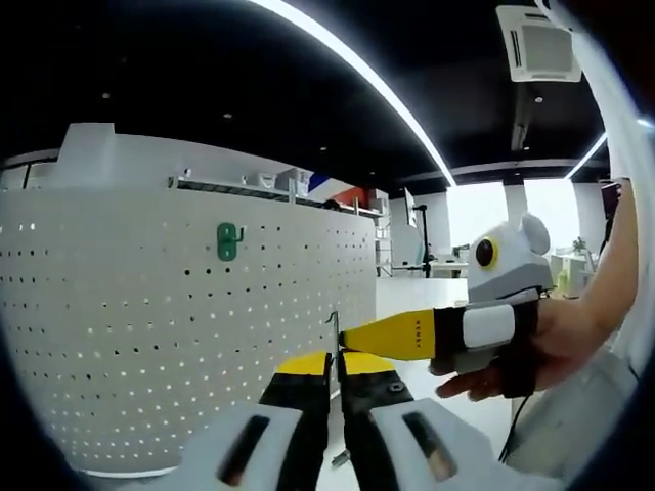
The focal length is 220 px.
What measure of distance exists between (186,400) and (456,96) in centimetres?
350.5

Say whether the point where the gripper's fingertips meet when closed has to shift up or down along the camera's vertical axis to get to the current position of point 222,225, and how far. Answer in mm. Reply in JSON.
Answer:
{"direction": "up", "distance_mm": 78}

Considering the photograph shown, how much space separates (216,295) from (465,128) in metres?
4.067

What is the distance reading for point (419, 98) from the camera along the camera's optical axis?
2227 mm

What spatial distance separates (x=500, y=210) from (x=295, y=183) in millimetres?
4781

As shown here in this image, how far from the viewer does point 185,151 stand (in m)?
2.098

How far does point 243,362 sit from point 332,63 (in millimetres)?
2471

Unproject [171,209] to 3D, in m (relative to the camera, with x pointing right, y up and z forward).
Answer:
(-0.168, 0.043, 0.180)

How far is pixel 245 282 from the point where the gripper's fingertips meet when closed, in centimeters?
16.3

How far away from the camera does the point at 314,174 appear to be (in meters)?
3.897

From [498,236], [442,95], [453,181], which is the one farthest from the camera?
[453,181]

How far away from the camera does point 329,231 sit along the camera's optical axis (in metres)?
0.375

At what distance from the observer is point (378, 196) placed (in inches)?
190.16

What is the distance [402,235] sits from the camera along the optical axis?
5057 millimetres

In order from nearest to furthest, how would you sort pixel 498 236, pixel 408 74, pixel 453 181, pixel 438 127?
pixel 498 236, pixel 408 74, pixel 438 127, pixel 453 181

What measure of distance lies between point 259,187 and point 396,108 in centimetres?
188.4

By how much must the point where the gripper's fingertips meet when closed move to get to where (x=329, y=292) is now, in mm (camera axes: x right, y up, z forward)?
(-1, -22, 245)

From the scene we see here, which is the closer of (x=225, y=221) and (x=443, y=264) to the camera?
(x=225, y=221)

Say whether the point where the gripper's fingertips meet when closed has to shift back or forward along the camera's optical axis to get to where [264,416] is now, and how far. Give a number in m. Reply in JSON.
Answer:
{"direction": "back", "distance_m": 0.074}

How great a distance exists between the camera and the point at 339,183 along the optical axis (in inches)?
173.58

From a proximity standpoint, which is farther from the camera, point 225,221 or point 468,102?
point 468,102

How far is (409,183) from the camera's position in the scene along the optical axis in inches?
201.13

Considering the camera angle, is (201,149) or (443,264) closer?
(201,149)

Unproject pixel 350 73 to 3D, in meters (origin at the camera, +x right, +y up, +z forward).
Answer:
(0.212, 1.914, 1.765)

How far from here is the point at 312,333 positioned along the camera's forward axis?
0.337m

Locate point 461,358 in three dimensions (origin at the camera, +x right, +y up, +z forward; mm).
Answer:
(73, -61, 95)

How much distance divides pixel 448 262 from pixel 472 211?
198.8 cm
